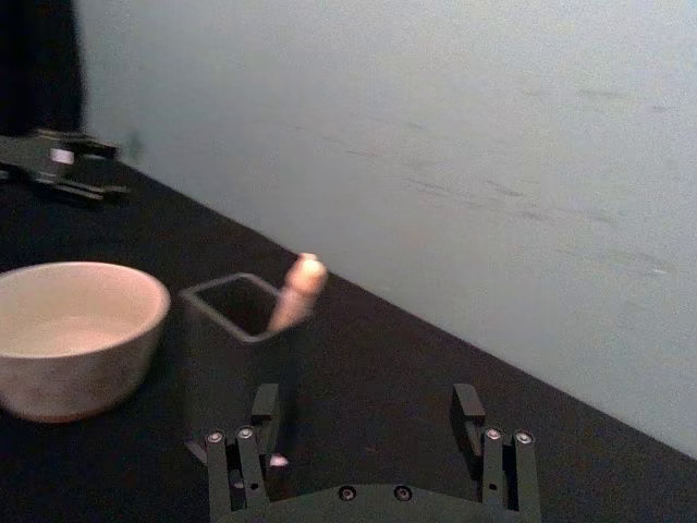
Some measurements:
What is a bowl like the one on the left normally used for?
Holding or serving food
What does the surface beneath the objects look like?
It is a dark, nearly black surface next to a pale wall.
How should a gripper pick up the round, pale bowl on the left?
Pinch it gently by the rim and keep it level while lifting.
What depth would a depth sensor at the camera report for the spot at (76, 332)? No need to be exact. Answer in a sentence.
Its depth is about 364 millimetres.
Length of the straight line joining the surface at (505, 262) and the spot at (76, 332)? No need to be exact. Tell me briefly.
Around 420 millimetres, point to point.
